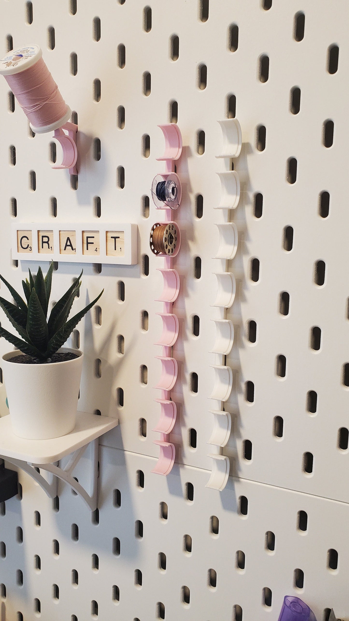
Report the point-to-point distance between the scrabble tile sign at (75, 243) and the clear plastic bobbin at (166, 191). Report lengths in centimetres. Answer: 8.6 cm or so.
Report the point-to-point distance between the white shelf bracket at (64, 474) and the point at (259, 215). Report lengths in centimetres. Answer: 21.2 cm or so.
Report the point-to-point distance between the point at (309, 392) and the green spiky leaf at (68, 329). Report lengths in centimetres. Answer: 15.9 cm or so.
Report the point-to-point distance between the point at (106, 148) and the point at (263, 304). Report lengths in centimetres. Answer: 15.2 cm or so.
what is distance of the scrabble tile sign at (75, 243) to the camera
Report lengths in centimetres. Answer: The camera is 46.8 cm from the scrabble tile sign at (75, 243).
What distance separates the green spiky leaf at (68, 329) from the camera (centimetres)? Answer: Roughly 44.0 cm from the viewpoint.
Estimate depth: the white shelf bracket at (64, 474). Report lengths in centimetres. Answer: Around 45.0 cm.
depth of the clear plastic bobbin at (166, 191)
Report lengths in centimetres. Answer: About 41.6 cm.
